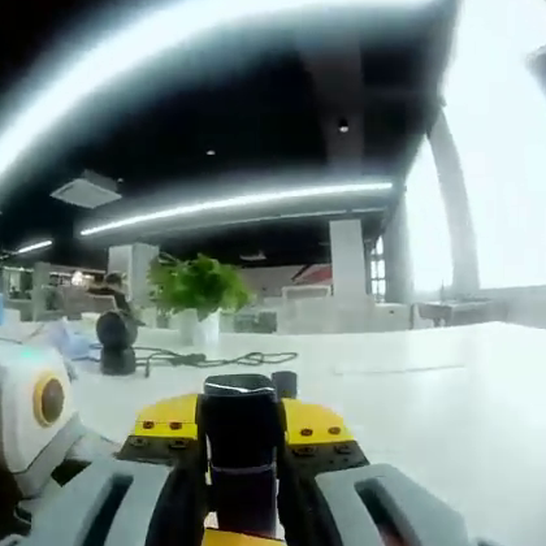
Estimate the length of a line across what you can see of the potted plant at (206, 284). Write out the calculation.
Real span ≈ 26.3 cm
Edge pixels: (169, 312), (232, 266)
Apparent span = √((232 − 169)² + (312 − 266)²) = 78 px
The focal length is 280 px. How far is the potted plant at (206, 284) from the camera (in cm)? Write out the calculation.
Distance = focal length × real span ÷ apparent span = 280 × 26.3 ÷ 78 = 94.4 cm
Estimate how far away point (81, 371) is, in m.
0.47
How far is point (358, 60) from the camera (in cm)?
166.6
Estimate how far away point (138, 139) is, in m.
2.68
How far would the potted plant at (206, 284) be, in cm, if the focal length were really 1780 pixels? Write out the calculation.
Distance = focal length × real span ÷ apparent span = 1780 × 26.3 ÷ 78 = 600.2 cm
